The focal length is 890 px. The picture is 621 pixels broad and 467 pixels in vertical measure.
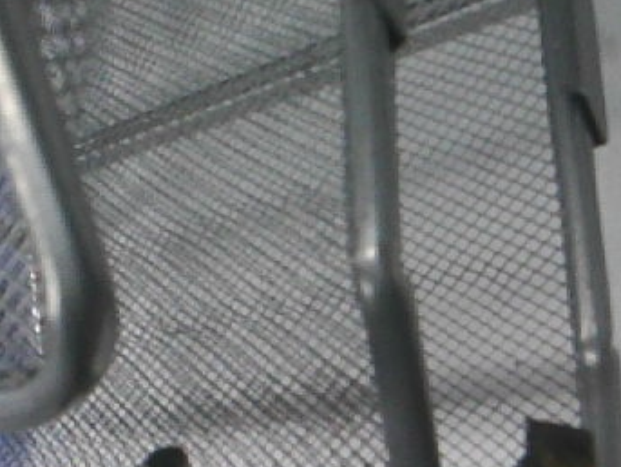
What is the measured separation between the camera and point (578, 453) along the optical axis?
10.1 cm

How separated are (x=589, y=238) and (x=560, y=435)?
0.058 meters

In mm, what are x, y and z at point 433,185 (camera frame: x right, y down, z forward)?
(36, -14, 258)

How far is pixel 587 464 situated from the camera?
9.9cm

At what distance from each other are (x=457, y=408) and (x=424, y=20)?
11.3 cm

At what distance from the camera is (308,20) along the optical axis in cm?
29.1

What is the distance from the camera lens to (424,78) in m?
0.267

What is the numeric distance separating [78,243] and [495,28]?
191mm

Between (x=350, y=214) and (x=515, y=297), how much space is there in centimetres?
13.6

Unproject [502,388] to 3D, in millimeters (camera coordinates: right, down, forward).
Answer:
(52, 42, 237)

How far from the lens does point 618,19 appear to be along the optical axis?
0.233 meters

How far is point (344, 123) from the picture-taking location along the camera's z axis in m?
0.114

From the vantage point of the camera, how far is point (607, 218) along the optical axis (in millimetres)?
226

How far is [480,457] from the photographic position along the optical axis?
23.9 centimetres

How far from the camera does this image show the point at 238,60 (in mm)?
310

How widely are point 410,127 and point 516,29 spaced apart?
1.65 inches

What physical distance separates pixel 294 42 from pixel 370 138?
189 millimetres

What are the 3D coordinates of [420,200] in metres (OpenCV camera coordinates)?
(0.032, -0.010, 0.261)
